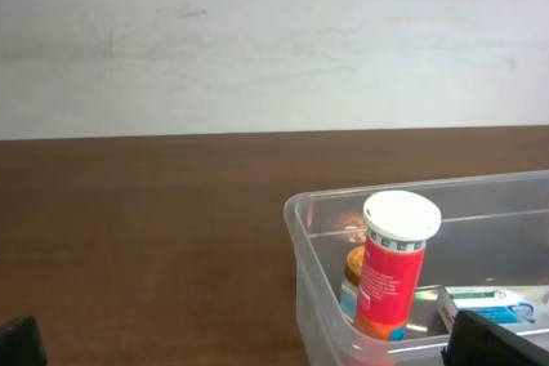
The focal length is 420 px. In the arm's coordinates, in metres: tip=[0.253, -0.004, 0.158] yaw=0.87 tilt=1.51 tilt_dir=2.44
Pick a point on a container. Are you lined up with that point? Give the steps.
Container: at (530, 226)
Spot straight below the gripper: below the image
Error right in the image ≈ 0.219 m
Error up in the image ≈ 0.201 m
Image right, in the arm's axes = (cos(yaw), sin(yaw)) = (cos(0.87), sin(0.87)) = (0.645, 0.764)
Image up, in the arm's axes = (-sin(yaw), cos(yaw)) = (-0.764, 0.645)
Move = error right × image right + error up × image up = 0.219 × (0.645, 0.764) + 0.201 × (-0.764, 0.645) = (-0.012, 0.297) m
Target = tip + move = (0.253, -0.004) + (-0.012, 0.297) = (0.241, 0.293) m
Length of the move = √((-0.012)² + 0.297²) = 0.297 m
Lined up (within 0.02 m)? 0.297 ≥ 0.02, so no
